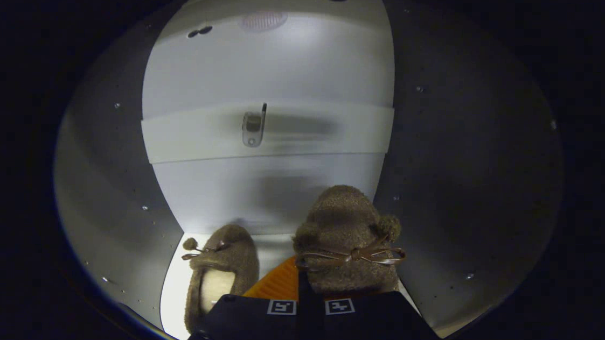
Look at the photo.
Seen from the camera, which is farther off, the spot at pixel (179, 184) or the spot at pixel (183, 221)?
The farther one is the spot at pixel (183, 221).
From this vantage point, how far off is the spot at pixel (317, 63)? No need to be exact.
Around 17 cm.
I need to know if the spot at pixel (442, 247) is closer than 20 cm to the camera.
yes
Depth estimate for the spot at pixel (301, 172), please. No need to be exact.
It's about 23 cm away.
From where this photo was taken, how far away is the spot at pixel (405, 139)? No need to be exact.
Around 18 cm.
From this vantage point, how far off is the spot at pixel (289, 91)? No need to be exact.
I'd estimate 18 cm.
